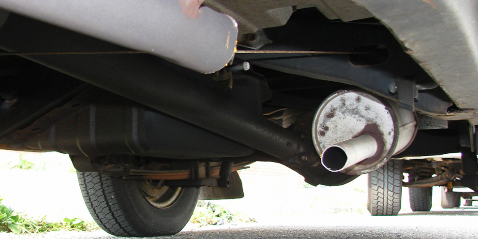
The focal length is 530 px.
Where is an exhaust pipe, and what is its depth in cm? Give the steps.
Pixel: (360, 132)
Edge pixels: (313, 136), (416, 126)
Apparent span = √((416 - 313)² + (136 - 126)²) = 103 px
True span ≈ 29.1 cm
Depth = focal length × true span / apparent span = 530 × 29.1 / 103 = 149.7 cm
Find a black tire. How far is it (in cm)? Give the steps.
Pixel: (385, 189)
Edge pixels: (380, 215), (392, 159)
Apparent span = √((392 - 380)² + (215 - 159)²) = 57 px
True span ≈ 32.4 cm
Depth = focal length × true span / apparent span = 530 × 32.4 / 57 = 301.3 cm
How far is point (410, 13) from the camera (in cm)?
105.1
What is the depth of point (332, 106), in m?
1.52
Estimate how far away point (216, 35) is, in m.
1.06
